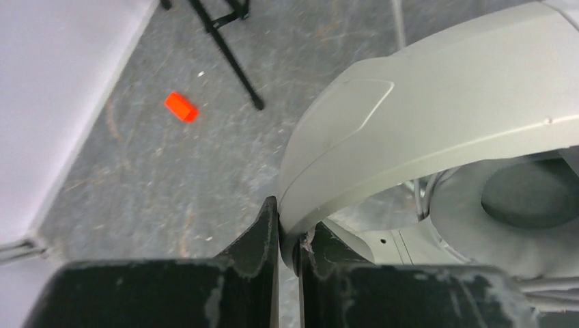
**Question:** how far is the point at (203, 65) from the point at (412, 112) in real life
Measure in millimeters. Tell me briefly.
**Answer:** Just about 507 mm.

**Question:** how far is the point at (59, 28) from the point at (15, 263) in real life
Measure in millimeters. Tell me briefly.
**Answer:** Just about 491 mm.

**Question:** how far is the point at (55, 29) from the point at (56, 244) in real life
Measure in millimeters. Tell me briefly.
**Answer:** Just about 414 mm.

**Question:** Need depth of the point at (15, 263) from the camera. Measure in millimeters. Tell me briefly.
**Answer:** Somewhere near 607 mm.

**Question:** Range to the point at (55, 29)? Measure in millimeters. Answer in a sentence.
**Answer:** I'd estimate 454 mm.

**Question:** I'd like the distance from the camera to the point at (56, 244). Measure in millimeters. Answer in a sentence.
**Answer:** It's 594 mm away.

